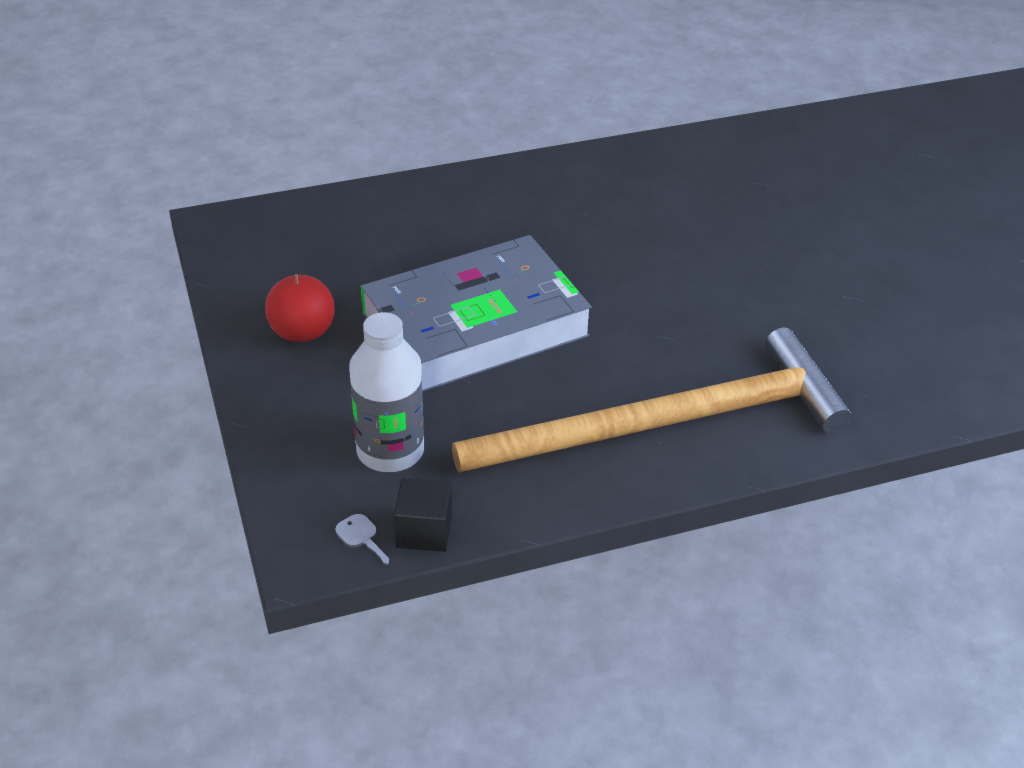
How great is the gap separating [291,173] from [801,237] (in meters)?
1.705

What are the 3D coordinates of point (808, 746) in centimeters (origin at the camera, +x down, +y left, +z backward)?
(50.3, -41.1, -186.9)

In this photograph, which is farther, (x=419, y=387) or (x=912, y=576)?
(x=912, y=576)

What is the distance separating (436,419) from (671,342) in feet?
0.766

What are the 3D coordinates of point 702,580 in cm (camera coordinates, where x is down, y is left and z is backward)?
(30.3, -29.4, -207.6)

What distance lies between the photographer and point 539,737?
1870 millimetres

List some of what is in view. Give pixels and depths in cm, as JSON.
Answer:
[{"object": "key", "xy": [359, 534], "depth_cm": 105.0}, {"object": "block", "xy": [423, 514], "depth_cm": 101.8}]

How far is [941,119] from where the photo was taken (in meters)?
1.508

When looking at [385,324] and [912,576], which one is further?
[912,576]

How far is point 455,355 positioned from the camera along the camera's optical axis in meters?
1.165

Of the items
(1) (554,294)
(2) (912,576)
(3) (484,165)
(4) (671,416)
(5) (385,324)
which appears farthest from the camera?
(2) (912,576)

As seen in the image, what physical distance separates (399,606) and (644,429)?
3.235 ft

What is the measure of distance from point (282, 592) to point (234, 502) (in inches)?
47.03

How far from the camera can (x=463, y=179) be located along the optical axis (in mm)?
1405

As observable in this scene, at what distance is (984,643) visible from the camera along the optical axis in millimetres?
2001

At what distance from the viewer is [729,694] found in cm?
192.8

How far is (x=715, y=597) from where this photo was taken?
205.3 cm

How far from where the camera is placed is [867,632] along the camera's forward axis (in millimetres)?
2011
